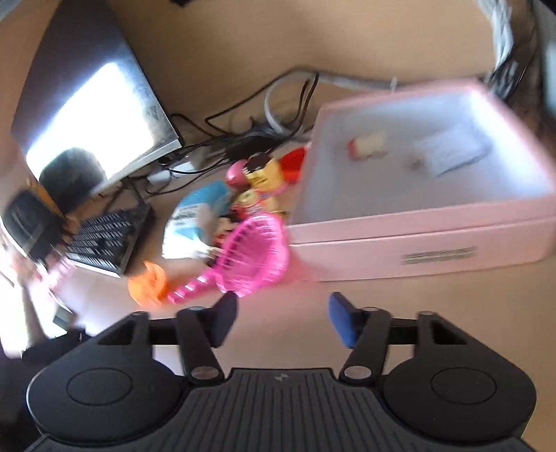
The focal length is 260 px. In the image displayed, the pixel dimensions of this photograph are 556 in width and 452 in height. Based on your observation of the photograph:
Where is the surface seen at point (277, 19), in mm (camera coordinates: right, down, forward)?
(-7, -314, 276)

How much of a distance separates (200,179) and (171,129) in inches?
5.11

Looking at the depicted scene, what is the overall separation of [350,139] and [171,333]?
0.28 m

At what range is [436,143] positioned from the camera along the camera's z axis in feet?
0.74

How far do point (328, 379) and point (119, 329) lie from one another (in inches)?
2.72

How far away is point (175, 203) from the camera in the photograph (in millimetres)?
434

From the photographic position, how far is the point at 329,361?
0.16 metres

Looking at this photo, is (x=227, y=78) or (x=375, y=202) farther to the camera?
(x=227, y=78)

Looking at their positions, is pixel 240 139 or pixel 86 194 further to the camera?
pixel 86 194

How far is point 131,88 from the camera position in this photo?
0.950ft

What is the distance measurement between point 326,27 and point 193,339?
0.39 metres

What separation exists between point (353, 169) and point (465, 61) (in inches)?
9.61

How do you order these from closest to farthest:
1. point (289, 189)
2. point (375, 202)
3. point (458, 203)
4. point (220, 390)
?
point (220, 390), point (458, 203), point (375, 202), point (289, 189)

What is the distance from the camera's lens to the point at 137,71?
0.870 feet

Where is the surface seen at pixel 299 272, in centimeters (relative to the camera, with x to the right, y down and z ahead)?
(1.4, 2.7, 21.0)

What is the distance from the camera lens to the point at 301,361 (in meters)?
0.17

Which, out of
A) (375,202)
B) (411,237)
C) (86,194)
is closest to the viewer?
(411,237)

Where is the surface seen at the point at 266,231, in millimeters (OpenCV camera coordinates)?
(-14, -6, 243)

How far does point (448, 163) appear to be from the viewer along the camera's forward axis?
21.1 cm

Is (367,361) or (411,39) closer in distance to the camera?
(367,361)

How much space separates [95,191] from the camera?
0.53 metres

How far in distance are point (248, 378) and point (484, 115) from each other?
1.019ft

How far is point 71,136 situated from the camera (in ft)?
1.34
